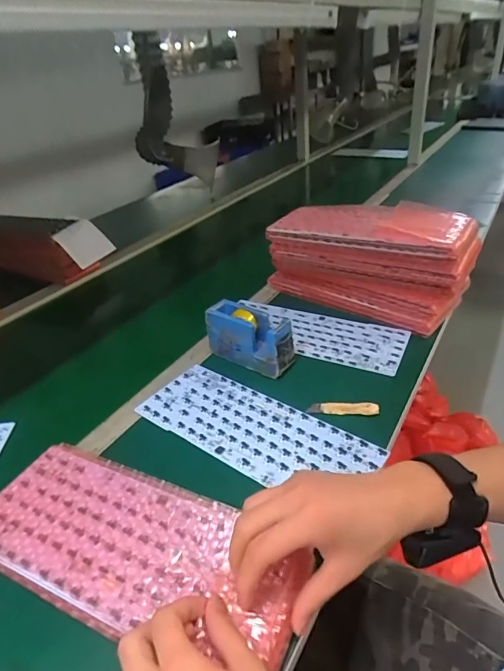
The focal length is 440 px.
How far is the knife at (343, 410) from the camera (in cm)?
57.2
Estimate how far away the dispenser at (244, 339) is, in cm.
65.8
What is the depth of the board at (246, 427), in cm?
55.7
